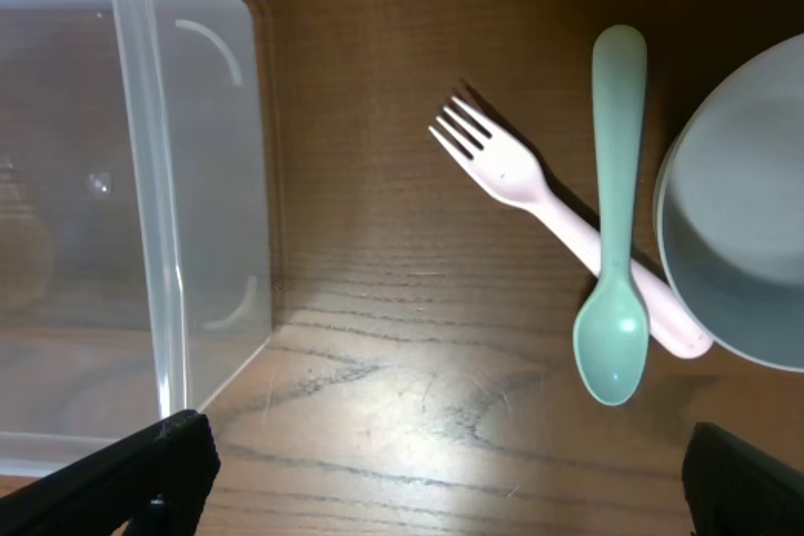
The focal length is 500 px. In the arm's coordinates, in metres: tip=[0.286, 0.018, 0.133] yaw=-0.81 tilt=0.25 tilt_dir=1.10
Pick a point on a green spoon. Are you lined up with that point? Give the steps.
Green spoon: pixel (612, 318)
Spot straight below the gripper: (470, 290)
Error right in the picture ≈ 0.066 m
Error up in the picture ≈ -0.009 m
Picture right, in the arm's axes = (cos(yaw), sin(yaw)) = (cos(-0.81), sin(-0.81)) = (0.689, -0.724)
Picture up, in the arm's axes = (-sin(yaw), cos(yaw)) = (0.724, 0.689)
Move = error right × picture right + error up × picture up = 0.066 × (0.689, -0.724) + (-0.009) × (0.724, 0.689) = (0.039, -0.054) m
Target = tip + move = (0.286, 0.018) + (0.039, -0.054) = (0.325, -0.036) m
Distance to move = √(0.039² + (-0.054)²) = 0.067 m
Lined up (within 0.02 m)? 0.067 ≥ 0.02, so no
